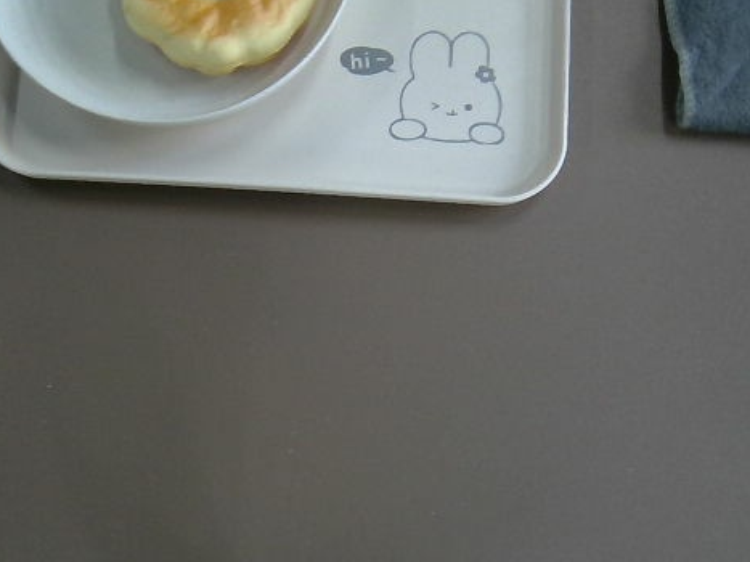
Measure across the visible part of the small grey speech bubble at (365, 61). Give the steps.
Actual size ≈ 2.8 cm
Edge pixels: (341, 61), (392, 61)
Size in the image = 392 - 341 = 51 px
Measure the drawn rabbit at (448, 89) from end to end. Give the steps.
Actual size ≈ 5.8 cm
Edge pixels: (446, 142), (450, 39)
Size in the image = √((450 - 446)² + (142 - 39)²) = 103 px
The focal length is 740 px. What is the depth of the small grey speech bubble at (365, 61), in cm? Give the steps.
Depth = focal length × actual size / size in the image = 740 × 2.8 / 51 = 40.6 cm
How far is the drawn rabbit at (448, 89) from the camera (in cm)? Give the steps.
Depth = focal length × actual size / size in the image = 740 × 5.8 / 103 = 41.7 cm
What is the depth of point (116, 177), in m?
0.388
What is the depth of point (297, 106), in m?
0.397
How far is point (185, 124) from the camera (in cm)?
37.3
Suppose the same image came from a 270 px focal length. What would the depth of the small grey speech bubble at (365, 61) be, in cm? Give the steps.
Depth = focal length × actual size / size in the image = 270 × 2.8 / 51 = 14.8 cm
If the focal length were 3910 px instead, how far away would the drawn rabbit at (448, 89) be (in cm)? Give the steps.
Depth = focal length × actual size / size in the image = 3910 × 5.8 / 103 = 220.2 cm
